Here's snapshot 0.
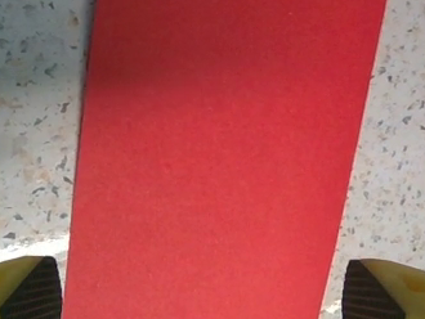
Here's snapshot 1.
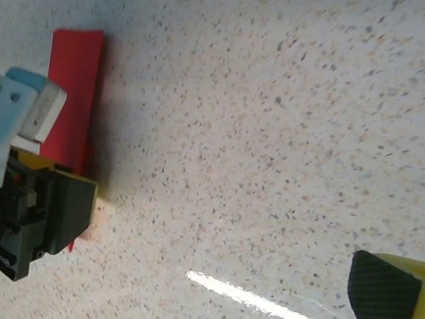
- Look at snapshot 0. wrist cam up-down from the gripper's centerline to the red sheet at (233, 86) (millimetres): up 9
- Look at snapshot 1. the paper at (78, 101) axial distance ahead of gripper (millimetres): 249
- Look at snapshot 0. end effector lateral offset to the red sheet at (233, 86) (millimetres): right 9
